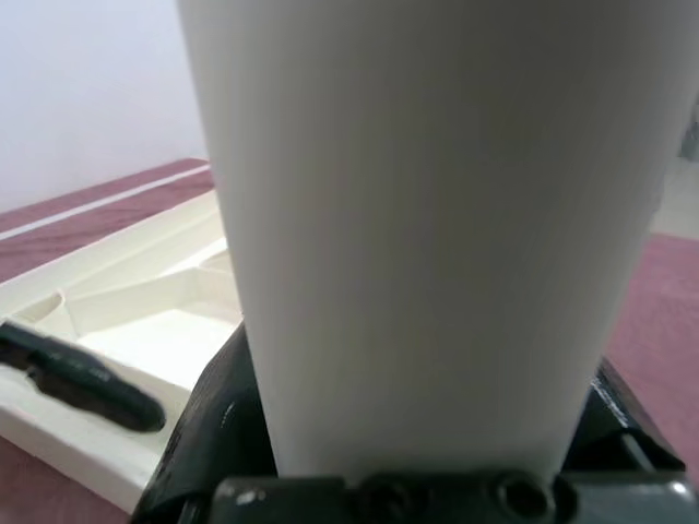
Q: In this image, which is closer: point (457, 159) or point (487, 469)?
A: point (457, 159)
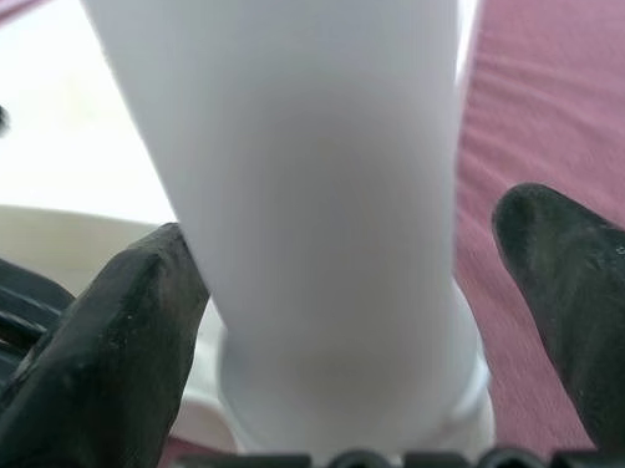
Q: In this image, which is closer: point (13, 315) or point (588, 18)?
A: point (13, 315)
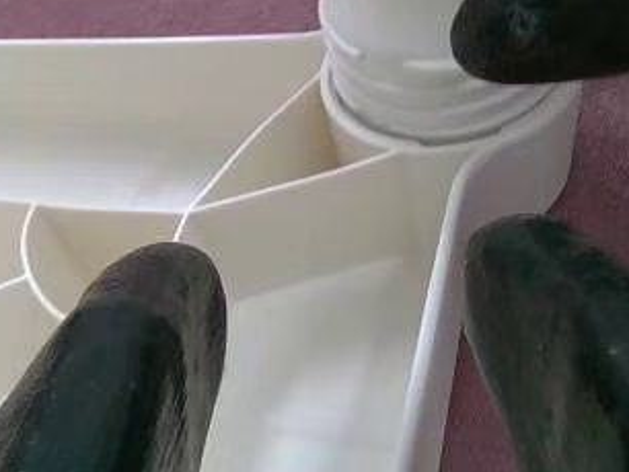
Q: In this image, which is closer: point (498, 99) or point (586, 354)?
A: point (586, 354)
